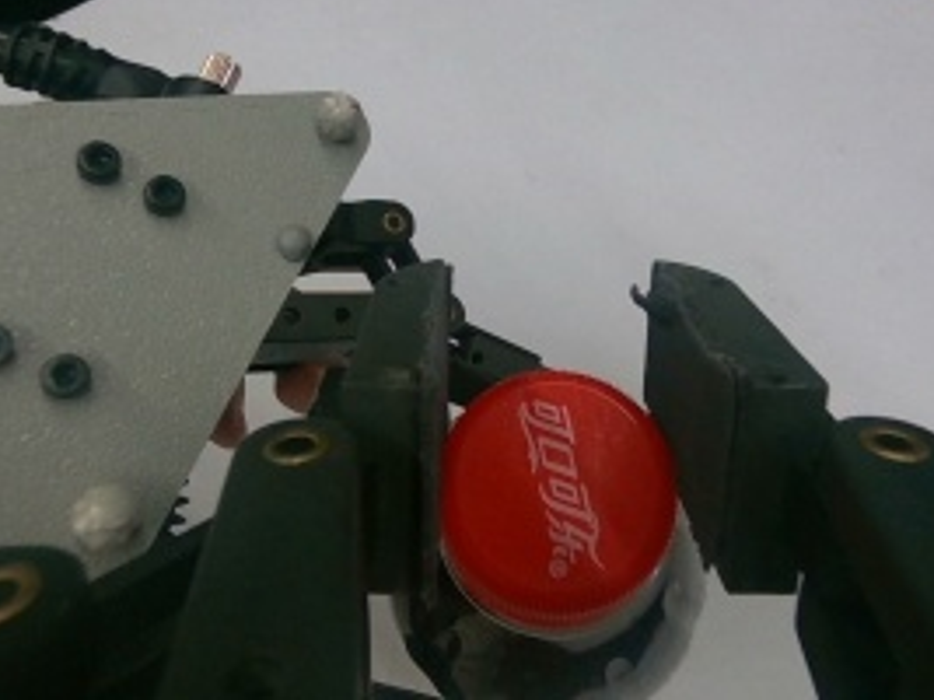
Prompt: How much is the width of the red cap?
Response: About 2.9 cm

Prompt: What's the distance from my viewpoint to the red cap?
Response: About 9.4 cm

